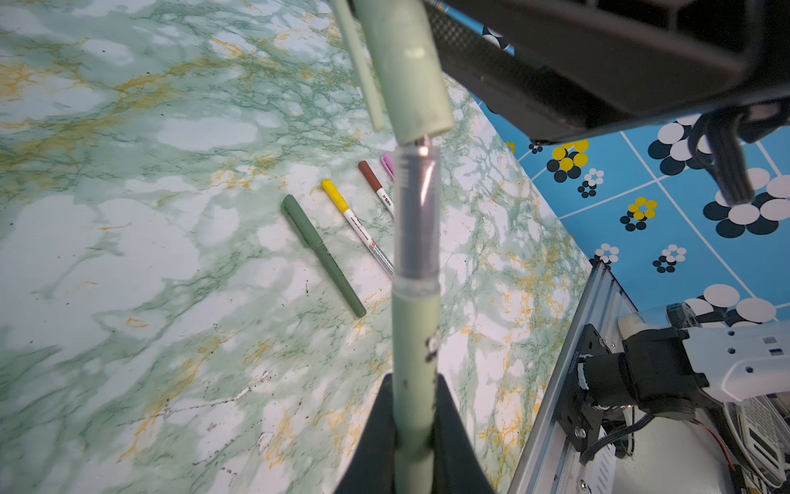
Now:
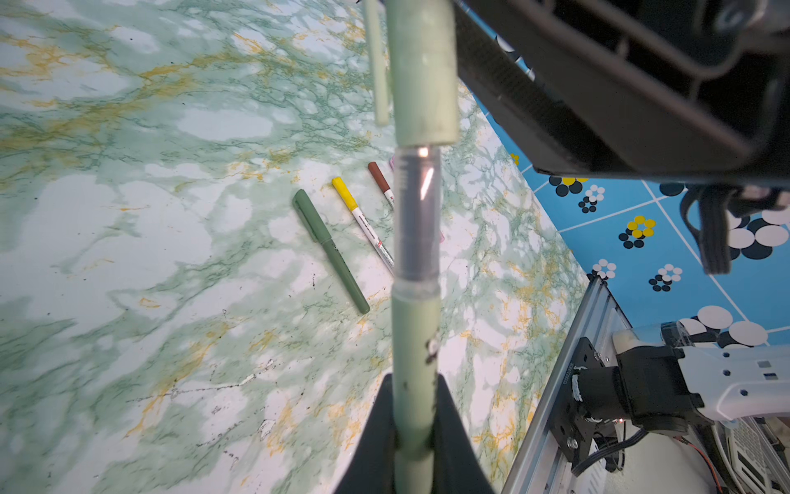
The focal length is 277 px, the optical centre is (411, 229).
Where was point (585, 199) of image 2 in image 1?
[584, 183]
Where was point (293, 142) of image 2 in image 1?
[279, 146]
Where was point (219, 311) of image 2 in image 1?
[209, 326]
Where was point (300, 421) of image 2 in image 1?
[299, 431]
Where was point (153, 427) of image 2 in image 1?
[146, 449]
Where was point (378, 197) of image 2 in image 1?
[370, 197]
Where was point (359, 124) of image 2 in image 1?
[347, 123]
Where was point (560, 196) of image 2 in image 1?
[559, 182]
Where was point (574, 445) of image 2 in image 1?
[582, 434]
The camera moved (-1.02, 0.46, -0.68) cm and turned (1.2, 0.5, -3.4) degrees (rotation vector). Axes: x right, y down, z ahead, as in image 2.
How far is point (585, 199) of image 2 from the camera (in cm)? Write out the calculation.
Match in image 1: (584, 183)
Lens distortion: small
With the camera's turn undone = (584, 183) rotated by (-1.2, -0.5, 3.4) degrees = (582, 199)
Parallax in x = 582 - 585 = -3 px, too small to triangulate
Depth ~ 63.4 cm
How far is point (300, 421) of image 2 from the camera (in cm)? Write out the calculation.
Match in image 1: (299, 431)
Lens distortion: small, but non-square pixels can throw off triangulation
Depth ~ 21.7 cm
